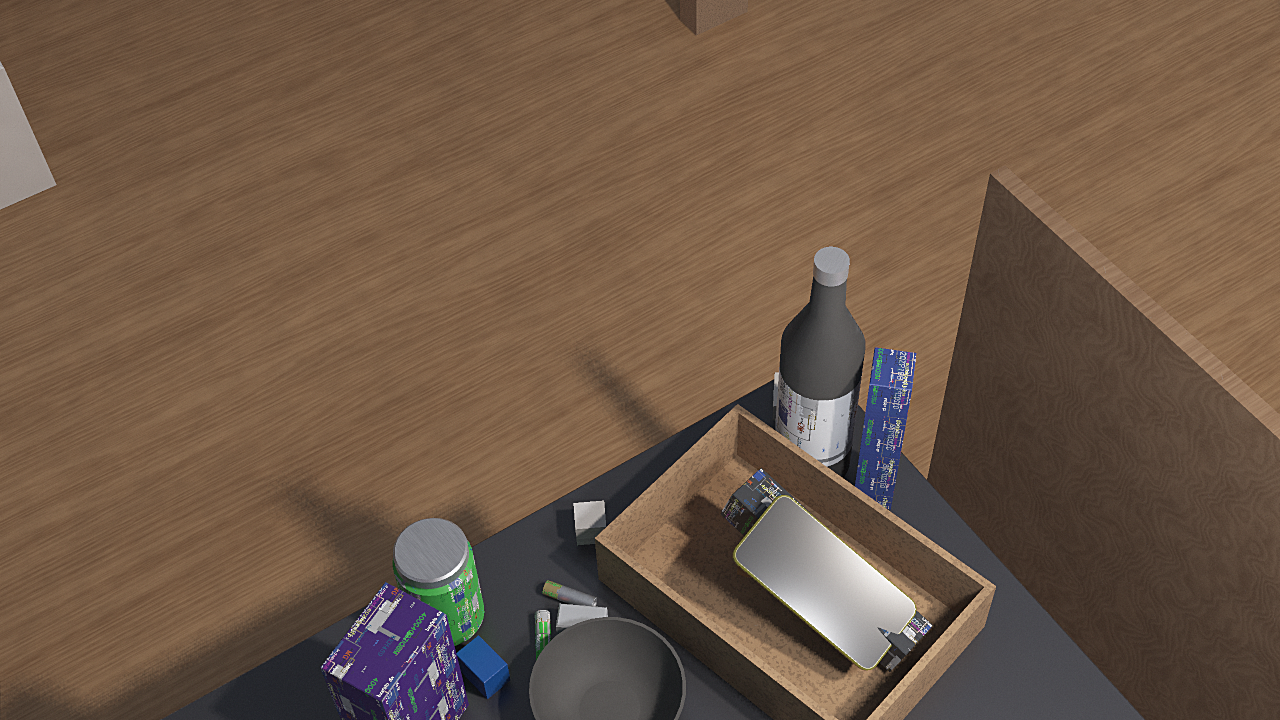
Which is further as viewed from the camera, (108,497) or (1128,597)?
(108,497)

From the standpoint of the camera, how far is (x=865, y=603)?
1451 mm

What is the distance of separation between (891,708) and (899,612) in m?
0.09

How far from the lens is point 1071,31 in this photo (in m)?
3.36

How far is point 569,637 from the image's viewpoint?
4.845 ft

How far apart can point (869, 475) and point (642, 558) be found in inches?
9.01

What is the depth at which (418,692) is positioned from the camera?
53.60 inches

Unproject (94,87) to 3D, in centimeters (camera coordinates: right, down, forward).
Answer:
(-110.6, -55.3, 334.0)

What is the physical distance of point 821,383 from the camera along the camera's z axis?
1.47m

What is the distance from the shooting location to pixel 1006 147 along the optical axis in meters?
3.17

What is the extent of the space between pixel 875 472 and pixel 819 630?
182 mm

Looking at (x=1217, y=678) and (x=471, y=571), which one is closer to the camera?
(x=471, y=571)

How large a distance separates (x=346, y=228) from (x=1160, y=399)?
184.6cm

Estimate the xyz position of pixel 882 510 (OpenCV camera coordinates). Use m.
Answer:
(0.222, 0.138, 1.507)

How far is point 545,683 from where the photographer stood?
4.801ft

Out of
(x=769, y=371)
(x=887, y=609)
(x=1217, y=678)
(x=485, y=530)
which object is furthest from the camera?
(x=769, y=371)

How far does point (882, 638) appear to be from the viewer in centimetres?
144.7

